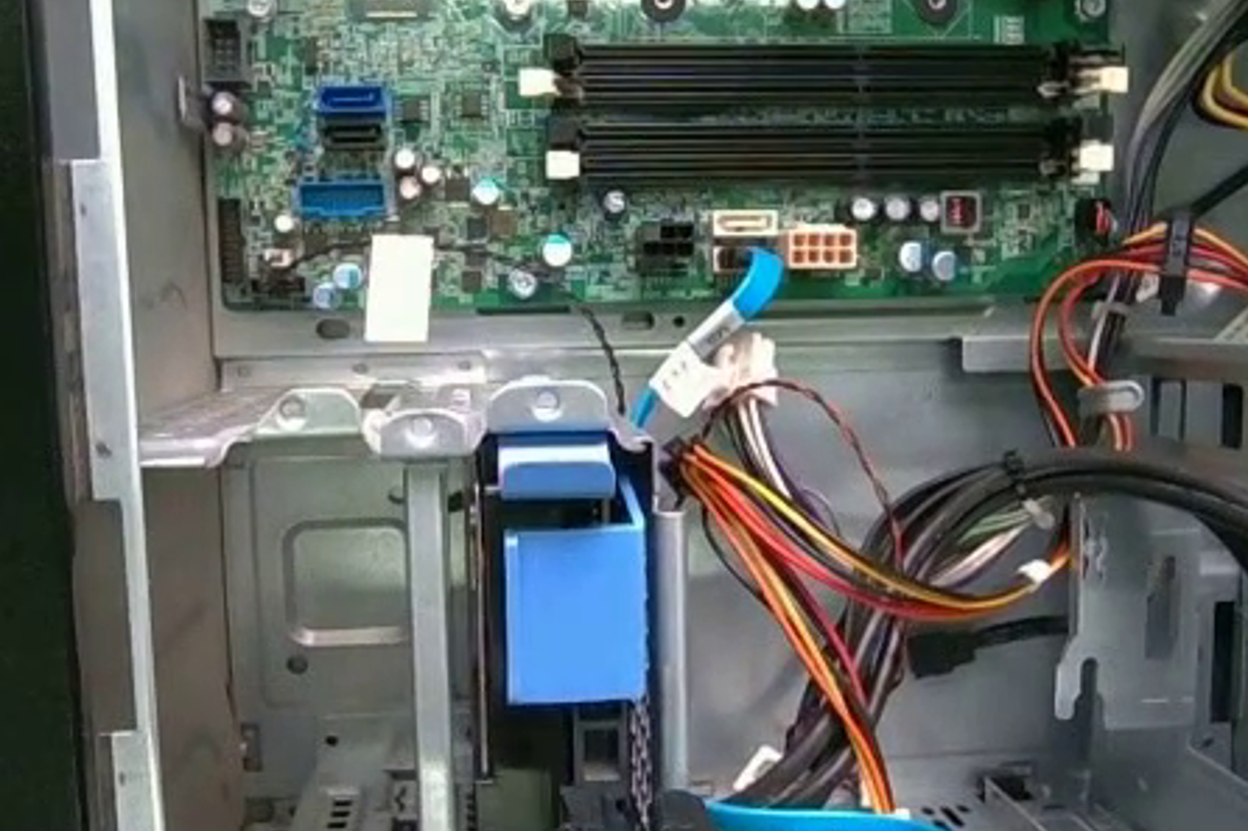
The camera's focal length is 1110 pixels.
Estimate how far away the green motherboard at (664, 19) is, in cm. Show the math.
True size ≈ 24.3 cm
Edges: (205, 19), (1109, 19)
Apparent size = 1109 − 205 = 904 px
Depth = focal length × true size / apparent size = 1110 × 24.3 / 904 = 29.8 cm
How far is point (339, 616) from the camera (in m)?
0.319
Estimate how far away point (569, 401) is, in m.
0.160
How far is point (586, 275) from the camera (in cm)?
29.9
